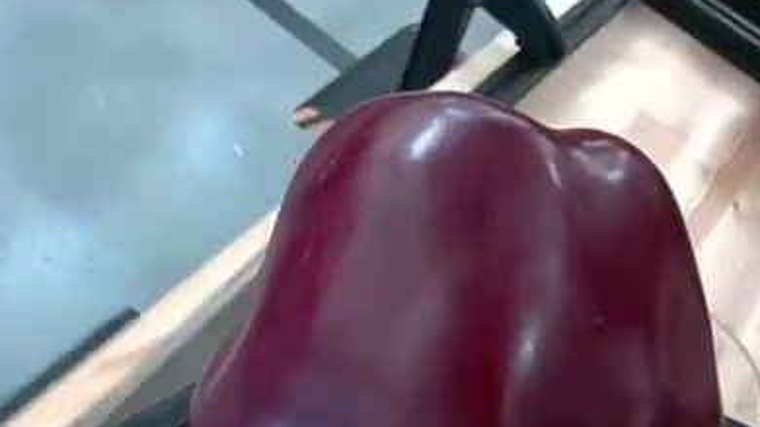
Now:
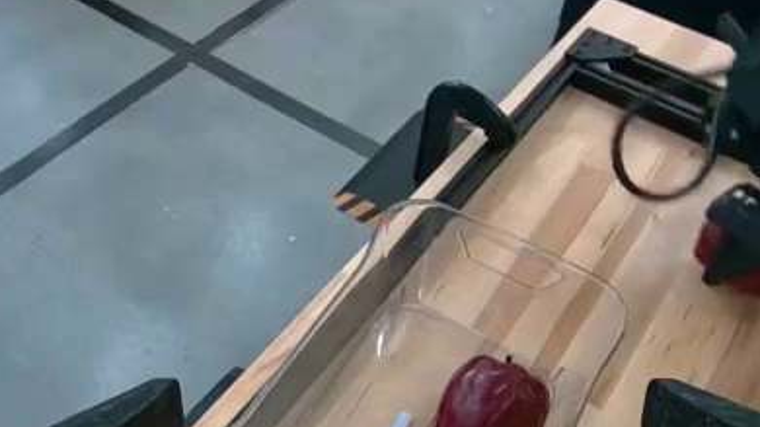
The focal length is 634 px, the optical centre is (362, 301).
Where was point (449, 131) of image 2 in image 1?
[459, 33]
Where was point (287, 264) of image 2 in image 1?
[232, 181]
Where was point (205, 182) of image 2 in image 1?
[149, 68]
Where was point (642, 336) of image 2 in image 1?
hidden
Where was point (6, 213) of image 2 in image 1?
out of view
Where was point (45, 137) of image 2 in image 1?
out of view
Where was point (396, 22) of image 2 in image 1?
out of view
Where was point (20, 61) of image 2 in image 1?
out of view
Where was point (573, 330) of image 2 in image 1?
hidden
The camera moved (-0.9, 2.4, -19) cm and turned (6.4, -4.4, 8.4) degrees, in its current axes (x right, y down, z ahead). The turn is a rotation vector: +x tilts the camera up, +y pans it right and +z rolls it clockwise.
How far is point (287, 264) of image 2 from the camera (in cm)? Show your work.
In image 1: (232, 181)
Lens distortion: small
Corrected for the turn = (232, 181) rotated by (-6.4, 4.4, -8.4) degrees = (273, 270)
Parallax in x = 273 - 287 = -14 px
Pixels from centre = 273 - 362 = -89 px
Depth = (focal length * move right - pixels from centre * move ahead) / parallax = (634 * (-0.9) - (-89) * (-19)) / (-14) = (-570.6 - 1691) / (-14) = -2261.6 / (-14) = 161.5 cm
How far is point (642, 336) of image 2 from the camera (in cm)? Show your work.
In image 1: hidden, so can't triangulate
Depth: about 49.8 cm
